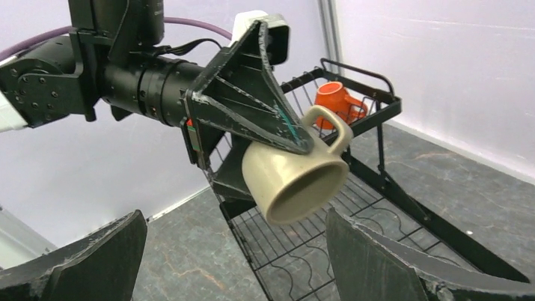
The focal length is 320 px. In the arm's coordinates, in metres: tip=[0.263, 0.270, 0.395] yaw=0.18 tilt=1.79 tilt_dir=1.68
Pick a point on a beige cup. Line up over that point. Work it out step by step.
Beige cup: pixel (295, 181)
Spot straight below the gripper: below the image
Error right in the image ≈ 0.030 m
Error up in the image ≈ 0.062 m
Image right, in the arm's axes = (cos(yaw), sin(yaw)) = (cos(0.18), sin(0.18)) = (0.984, 0.179)
Image up, in the arm's axes = (-sin(yaw), cos(yaw)) = (-0.179, 0.984)
Move = error right × image right + error up × image up = 0.030 × (0.984, 0.179) + 0.062 × (-0.179, 0.984) = (0.018, 0.066) m
Target = tip + move = (0.263, 0.270) + (0.018, 0.066) = (0.281, 0.336) m
Length of the move = √(0.018² + 0.066²) = 0.068 m
Already lined up (within 0.02 m)? 0.068 ≥ 0.02, so no
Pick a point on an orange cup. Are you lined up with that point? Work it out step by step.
Orange cup: pixel (333, 97)
Spot straight below the gripper: below the image
Error right in the image ≈ 0.110 m
Error up in the image ≈ 0.347 m
Image right, in the arm's axes = (cos(yaw), sin(yaw)) = (cos(0.18), sin(0.18)) = (0.984, 0.179)
Image up, in the arm's axes = (-sin(yaw), cos(yaw)) = (-0.179, 0.984)
Move = error right × image right + error up × image up = 0.110 × (0.984, 0.179) + 0.347 × (-0.179, 0.984) = (0.046, 0.361) m
Target = tip + move = (0.263, 0.270) + (0.046, 0.361) = (0.309, 0.631) m
Length of the move = √(0.046² + 0.361²) = 0.364 m
Lined up (within 0.02 m)? 0.364 ≥ 0.02, so no
